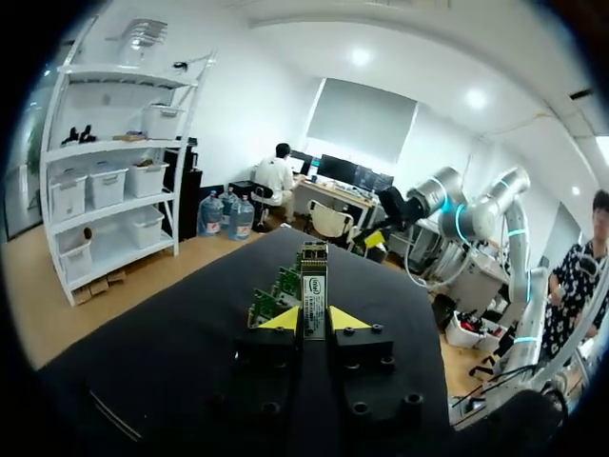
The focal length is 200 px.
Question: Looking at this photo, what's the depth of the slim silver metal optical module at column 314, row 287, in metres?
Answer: I'd estimate 0.11 m.

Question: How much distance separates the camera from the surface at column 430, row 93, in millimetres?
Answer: About 1929 mm.

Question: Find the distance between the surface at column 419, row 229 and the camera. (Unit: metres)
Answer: Depth: 2.56 m.

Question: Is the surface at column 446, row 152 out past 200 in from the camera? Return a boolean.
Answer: False

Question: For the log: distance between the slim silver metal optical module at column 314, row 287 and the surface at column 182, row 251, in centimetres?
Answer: The distance is about 192 cm.

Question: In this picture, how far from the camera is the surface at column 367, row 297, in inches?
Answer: The surface at column 367, row 297 sits about 23 in away.

